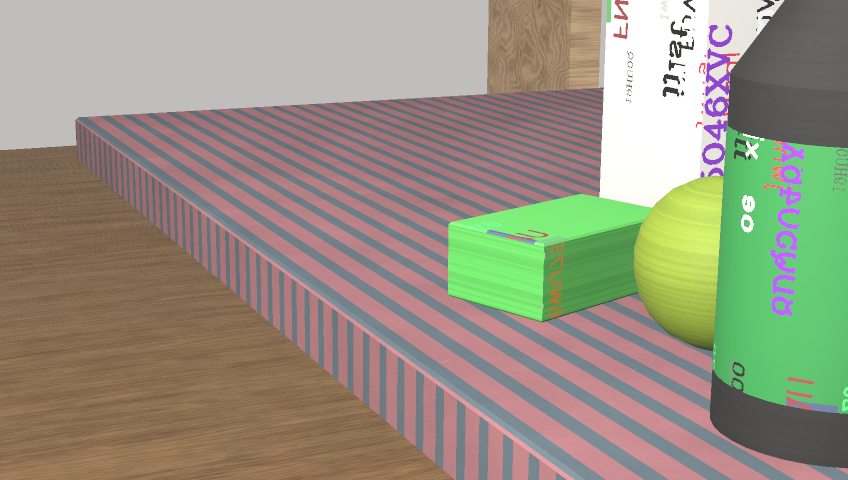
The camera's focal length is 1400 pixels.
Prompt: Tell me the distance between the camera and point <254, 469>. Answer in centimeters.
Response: Close to 206.5 centimetres.

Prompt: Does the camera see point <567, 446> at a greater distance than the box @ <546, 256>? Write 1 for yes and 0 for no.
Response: 0

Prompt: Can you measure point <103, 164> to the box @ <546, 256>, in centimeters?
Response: About 44.4 centimetres apart.

